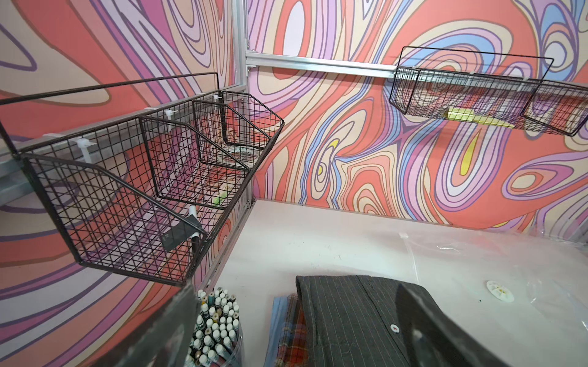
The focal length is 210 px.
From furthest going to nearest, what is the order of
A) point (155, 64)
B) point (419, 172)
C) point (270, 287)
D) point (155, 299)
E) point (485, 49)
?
1. point (419, 172)
2. point (485, 49)
3. point (270, 287)
4. point (155, 299)
5. point (155, 64)

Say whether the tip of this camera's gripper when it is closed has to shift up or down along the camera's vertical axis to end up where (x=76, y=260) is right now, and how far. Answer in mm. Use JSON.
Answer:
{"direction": "down", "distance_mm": 26}

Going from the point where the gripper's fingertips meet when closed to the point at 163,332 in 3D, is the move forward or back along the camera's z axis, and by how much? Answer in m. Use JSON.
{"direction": "back", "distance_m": 0.020}

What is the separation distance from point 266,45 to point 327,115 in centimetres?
26.3

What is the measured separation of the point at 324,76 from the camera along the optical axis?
616mm

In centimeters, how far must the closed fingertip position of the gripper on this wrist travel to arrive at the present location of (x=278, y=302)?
37.6

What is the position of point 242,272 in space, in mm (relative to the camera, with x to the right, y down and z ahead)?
(-136, 221, 530)

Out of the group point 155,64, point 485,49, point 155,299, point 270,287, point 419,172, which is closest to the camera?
point 155,64

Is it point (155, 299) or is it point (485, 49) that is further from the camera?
point (485, 49)

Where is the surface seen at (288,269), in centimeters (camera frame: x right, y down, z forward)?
(-1.9, 22.1, 54.5)

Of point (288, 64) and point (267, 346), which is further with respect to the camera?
point (288, 64)

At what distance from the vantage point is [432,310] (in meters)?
0.073

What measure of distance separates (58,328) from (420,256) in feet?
2.467

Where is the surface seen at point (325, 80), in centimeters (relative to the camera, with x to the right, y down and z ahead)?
(9.2, -28.4, 62.0)

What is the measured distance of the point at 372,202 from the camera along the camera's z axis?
78.3 cm

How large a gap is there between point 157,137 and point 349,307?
38.3 centimetres

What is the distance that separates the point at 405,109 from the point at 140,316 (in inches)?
27.00

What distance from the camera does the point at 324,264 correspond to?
0.567 metres

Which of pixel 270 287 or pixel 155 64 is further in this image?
pixel 270 287

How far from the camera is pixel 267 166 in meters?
0.772

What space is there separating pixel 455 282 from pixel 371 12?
2.323ft

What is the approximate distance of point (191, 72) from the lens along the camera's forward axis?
1.328ft

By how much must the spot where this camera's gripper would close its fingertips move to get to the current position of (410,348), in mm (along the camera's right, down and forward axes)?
(46, 12, -14)

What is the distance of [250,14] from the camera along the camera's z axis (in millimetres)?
565

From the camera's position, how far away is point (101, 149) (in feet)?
0.723

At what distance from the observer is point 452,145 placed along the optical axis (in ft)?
2.176

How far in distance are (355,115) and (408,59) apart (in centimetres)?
19.2
